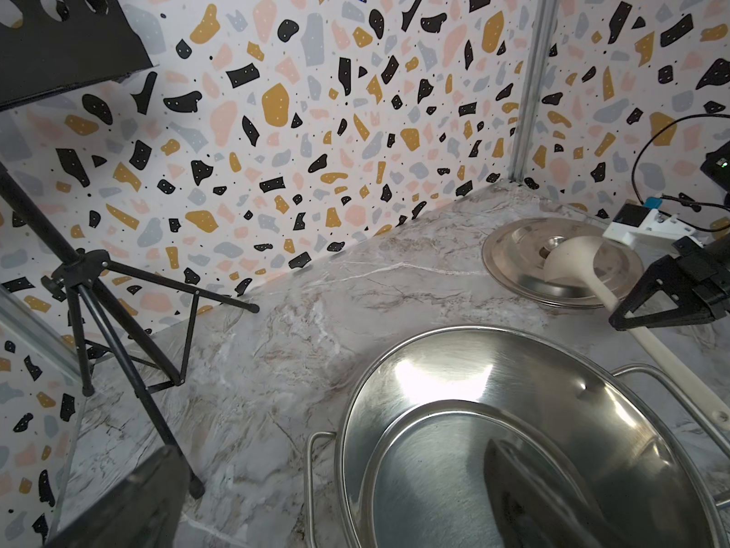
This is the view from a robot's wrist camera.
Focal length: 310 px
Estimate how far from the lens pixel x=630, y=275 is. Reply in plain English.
In this image, the depth of pixel x=630, y=275 is roughly 58.5 centimetres.
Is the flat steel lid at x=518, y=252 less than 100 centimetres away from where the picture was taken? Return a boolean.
true
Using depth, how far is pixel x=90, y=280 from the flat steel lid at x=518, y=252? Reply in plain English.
Pixel x=90, y=280 and the flat steel lid at x=518, y=252 sit about 71.5 centimetres from each other.
